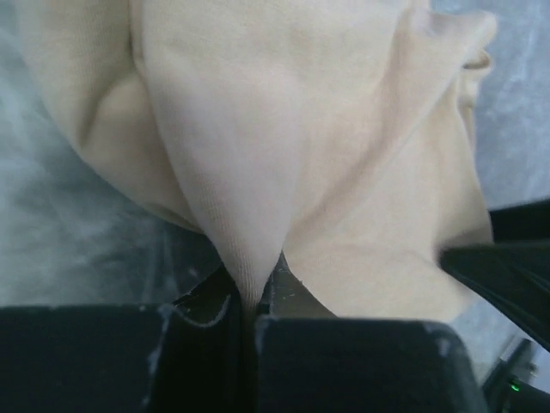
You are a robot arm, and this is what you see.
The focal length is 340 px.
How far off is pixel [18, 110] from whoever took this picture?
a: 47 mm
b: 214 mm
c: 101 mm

c

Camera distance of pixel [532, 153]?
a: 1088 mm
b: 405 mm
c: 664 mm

b

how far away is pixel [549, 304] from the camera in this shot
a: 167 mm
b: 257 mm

a

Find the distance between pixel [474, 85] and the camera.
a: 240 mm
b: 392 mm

a

